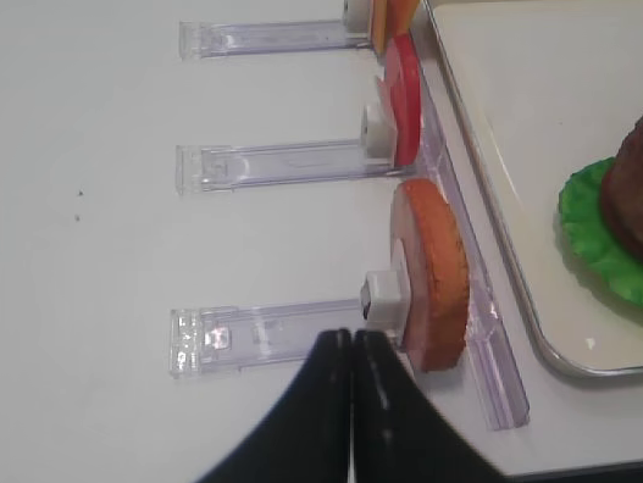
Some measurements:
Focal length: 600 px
The distance from the camera to the white tray at 506,85 is 0.43 m.
Measured from the camera, pixel 525,178 is 0.38 m away.
Looking through the camera, pixel 536,1 is about 0.47 m away.
The Euclidean distance from pixel 128,243 to the white tray at 506,85 measures 0.28 m.
Of pixel 231,349 and pixel 300,96, the one farther from the camera is pixel 300,96.
Of pixel 128,243 and pixel 383,375, the shallower in depth is pixel 383,375.
From where the picture was taken, pixel 18,326 is about 0.32 m away.
Between pixel 383,375 and pixel 231,349, the distance is 0.24 m.
